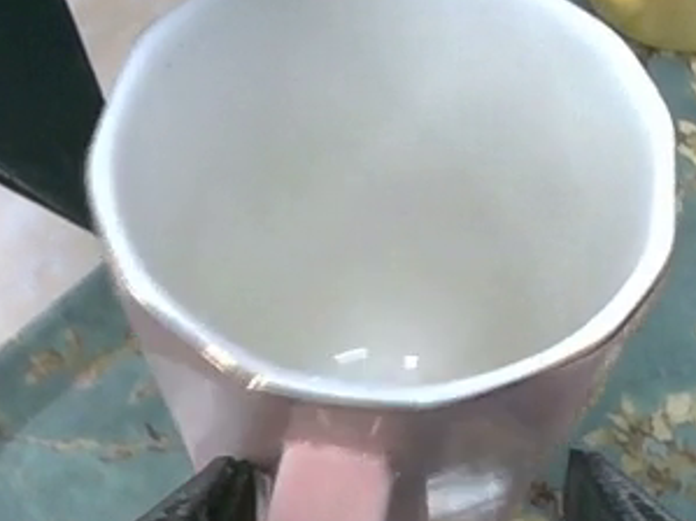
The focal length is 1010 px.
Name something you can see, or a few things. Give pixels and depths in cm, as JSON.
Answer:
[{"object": "pink mug", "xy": [382, 170], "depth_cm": 17.3}]

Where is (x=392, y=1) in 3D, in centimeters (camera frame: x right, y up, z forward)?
(0.7, 3.9, 15.7)

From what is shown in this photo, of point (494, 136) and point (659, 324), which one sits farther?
point (659, 324)

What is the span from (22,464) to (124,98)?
0.428 ft

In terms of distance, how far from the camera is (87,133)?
0.180 meters

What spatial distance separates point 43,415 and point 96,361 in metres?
0.018

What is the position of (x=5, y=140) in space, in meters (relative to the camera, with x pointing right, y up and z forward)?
(-0.055, 0.019, 0.172)

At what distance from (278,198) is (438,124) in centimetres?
2.9

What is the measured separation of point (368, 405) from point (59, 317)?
0.143m

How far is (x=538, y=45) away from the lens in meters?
0.152

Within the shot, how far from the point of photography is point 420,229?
177mm

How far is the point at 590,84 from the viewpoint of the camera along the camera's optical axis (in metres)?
0.148

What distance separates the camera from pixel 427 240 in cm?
17.8

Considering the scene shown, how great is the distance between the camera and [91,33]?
1.054 feet

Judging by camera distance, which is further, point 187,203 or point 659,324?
point 659,324

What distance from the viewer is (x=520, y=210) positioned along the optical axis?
0.165m

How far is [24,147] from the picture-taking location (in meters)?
0.173

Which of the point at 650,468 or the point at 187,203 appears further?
the point at 650,468
